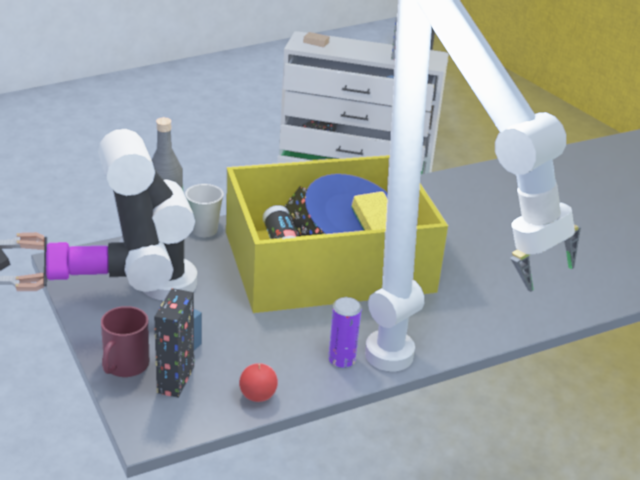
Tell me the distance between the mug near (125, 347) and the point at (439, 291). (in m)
Approximately 0.7 m
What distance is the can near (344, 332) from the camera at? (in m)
Approximately 1.9 m
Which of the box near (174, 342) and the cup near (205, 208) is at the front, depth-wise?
The box
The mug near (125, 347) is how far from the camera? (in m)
Approximately 1.8 m
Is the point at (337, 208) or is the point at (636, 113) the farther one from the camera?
The point at (636, 113)
